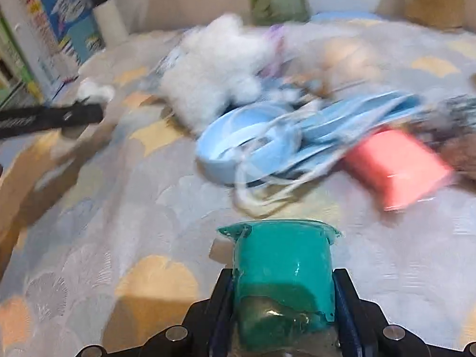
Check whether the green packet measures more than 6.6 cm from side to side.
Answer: nope
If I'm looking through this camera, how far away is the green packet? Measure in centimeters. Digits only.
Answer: 10.1
